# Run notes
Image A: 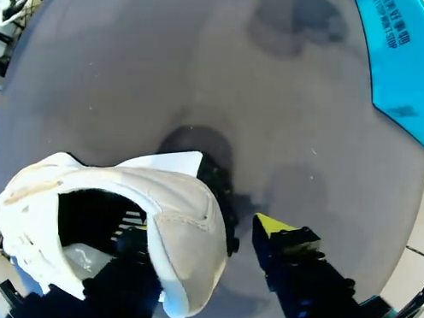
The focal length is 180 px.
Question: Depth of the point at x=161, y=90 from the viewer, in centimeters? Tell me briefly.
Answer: The camera is 15.6 cm from the point at x=161, y=90.

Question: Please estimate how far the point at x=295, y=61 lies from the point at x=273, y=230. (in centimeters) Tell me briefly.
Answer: ~17.2 cm

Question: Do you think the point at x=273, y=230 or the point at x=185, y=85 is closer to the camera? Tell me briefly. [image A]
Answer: The point at x=273, y=230.

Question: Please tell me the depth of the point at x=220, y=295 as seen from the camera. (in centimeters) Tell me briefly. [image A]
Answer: 17.8 cm, roughly.

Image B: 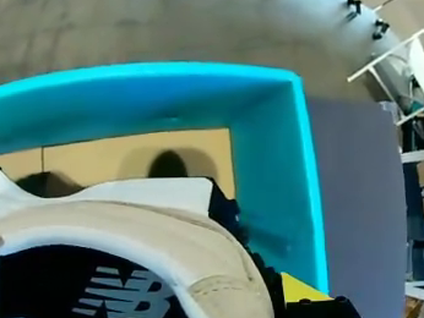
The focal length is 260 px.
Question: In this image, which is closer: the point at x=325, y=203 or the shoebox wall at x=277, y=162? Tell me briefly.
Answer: The closer one is the shoebox wall at x=277, y=162.

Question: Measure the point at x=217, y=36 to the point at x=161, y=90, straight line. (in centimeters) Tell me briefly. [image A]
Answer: approx 8.1 cm

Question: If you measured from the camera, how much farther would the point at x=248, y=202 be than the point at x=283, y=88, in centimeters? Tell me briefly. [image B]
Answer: 8.2 cm farther.

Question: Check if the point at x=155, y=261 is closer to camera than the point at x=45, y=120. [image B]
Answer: Yes.

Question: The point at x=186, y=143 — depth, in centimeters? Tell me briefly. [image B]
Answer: Roughly 27.5 cm from the viewpoint.

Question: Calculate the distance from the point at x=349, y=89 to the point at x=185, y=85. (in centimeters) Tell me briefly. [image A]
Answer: It comes to 19.9 cm.

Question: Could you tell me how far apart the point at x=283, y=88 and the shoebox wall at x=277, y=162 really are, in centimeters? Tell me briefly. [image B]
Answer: Approximately 5.5 cm.

